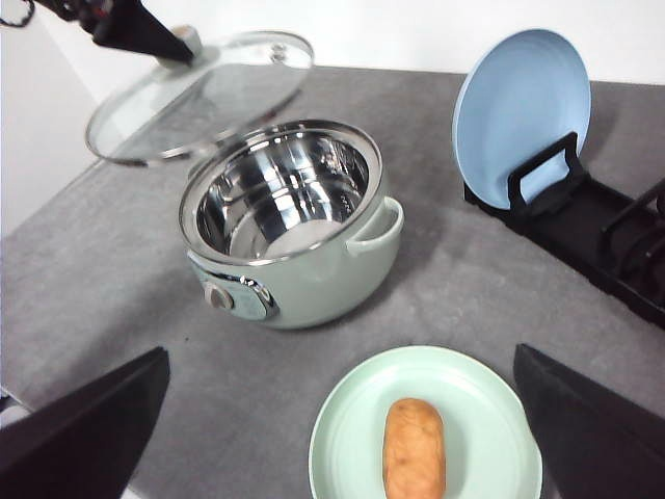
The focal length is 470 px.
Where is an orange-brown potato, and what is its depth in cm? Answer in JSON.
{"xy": [415, 450], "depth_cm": 38.5}
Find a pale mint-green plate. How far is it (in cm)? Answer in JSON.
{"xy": [348, 430], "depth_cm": 45.3}
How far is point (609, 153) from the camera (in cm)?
62.7
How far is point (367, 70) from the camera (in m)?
0.93
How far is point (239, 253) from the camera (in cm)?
58.4
